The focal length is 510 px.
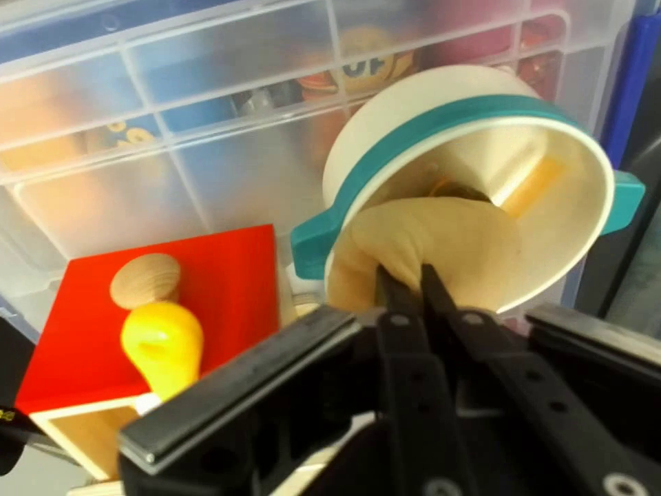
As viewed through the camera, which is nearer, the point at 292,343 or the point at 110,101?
the point at 292,343

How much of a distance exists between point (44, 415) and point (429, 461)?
20.4 cm

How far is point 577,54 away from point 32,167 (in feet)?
0.87

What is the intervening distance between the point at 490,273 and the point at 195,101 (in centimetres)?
15.0

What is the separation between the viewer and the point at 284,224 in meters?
0.29

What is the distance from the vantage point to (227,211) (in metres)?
0.28

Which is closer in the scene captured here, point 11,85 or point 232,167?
point 11,85

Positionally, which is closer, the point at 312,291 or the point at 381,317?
the point at 381,317

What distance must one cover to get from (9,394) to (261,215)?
32.6 centimetres

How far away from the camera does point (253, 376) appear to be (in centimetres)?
10.1

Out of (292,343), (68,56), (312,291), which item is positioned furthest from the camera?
(312,291)

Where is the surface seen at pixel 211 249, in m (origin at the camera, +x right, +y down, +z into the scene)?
(-0.062, 0.001, 0.263)

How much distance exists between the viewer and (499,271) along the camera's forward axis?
17.6cm

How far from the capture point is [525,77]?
0.24 m

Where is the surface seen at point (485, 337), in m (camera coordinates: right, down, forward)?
(0.035, 0.021, 0.116)

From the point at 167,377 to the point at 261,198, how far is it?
11.9cm

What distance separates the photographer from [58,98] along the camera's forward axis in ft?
0.72

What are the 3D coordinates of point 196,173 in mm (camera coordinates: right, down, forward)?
(-68, -38, 256)

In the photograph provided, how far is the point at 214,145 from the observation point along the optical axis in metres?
0.25

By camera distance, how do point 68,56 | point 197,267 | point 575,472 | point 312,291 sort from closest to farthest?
point 575,472, point 68,56, point 197,267, point 312,291

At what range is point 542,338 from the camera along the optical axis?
0.12 metres

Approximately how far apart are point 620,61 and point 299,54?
0.15 meters

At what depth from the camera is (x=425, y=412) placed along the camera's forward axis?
0.09 m
